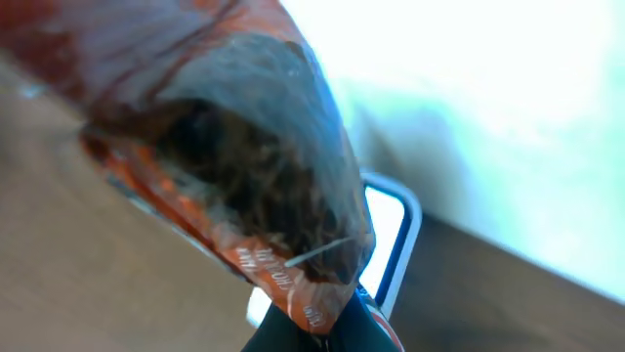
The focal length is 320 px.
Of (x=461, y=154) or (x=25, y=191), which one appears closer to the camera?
(x=461, y=154)

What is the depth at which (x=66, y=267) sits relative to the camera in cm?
24.7

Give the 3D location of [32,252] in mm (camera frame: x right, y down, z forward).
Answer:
(-219, 62, 248)

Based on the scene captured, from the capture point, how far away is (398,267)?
20.4 cm

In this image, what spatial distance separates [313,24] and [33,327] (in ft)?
0.94

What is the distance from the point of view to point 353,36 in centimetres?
19.5

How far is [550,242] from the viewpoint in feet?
0.87

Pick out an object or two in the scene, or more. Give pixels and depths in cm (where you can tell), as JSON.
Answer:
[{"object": "scanner", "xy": [396, 235], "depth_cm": 20.9}, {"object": "orange packet", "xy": [244, 147]}]

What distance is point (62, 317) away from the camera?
0.755ft

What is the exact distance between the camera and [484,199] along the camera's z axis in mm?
258

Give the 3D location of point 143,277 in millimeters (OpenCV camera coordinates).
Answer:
(-133, 82, 251)

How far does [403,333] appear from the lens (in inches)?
10.23

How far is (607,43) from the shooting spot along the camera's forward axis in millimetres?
145

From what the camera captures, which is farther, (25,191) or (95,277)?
(25,191)

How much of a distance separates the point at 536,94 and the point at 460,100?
39 millimetres

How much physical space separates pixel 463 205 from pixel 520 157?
74 mm

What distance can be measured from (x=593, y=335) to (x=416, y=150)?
0.791 ft
